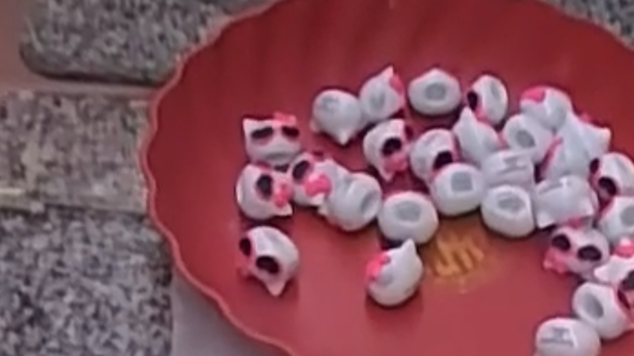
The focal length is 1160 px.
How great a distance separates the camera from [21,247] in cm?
50.7

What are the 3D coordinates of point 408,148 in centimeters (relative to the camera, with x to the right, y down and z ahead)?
(4.2, -1.4, 53.8)

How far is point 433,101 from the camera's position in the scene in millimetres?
575

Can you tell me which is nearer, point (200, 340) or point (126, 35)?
point (200, 340)

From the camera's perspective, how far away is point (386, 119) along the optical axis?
55.2 cm

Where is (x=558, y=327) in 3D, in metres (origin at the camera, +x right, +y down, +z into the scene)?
(0.096, 0.060, 0.456)

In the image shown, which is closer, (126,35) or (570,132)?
(570,132)

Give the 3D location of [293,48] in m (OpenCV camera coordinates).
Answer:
(-0.011, -0.061, 0.549)

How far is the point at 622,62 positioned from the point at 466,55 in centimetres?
7.7

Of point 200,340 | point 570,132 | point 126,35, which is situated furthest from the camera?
point 126,35

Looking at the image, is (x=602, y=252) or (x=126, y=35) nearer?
(x=602, y=252)

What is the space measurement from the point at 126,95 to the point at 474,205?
183 millimetres

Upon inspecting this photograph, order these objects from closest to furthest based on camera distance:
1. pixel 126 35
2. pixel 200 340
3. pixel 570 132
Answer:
pixel 200 340, pixel 570 132, pixel 126 35

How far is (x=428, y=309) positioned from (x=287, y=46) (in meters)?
0.144

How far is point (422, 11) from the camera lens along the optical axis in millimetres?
581

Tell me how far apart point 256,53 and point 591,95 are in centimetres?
16.4

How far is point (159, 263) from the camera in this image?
1.648 ft

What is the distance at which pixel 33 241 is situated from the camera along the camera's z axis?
1.673 feet

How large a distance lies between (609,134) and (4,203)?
0.917ft

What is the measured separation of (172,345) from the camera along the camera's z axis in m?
0.479

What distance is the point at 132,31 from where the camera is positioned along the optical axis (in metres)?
0.618

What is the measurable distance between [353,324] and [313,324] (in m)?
0.017

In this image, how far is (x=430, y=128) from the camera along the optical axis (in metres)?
0.547
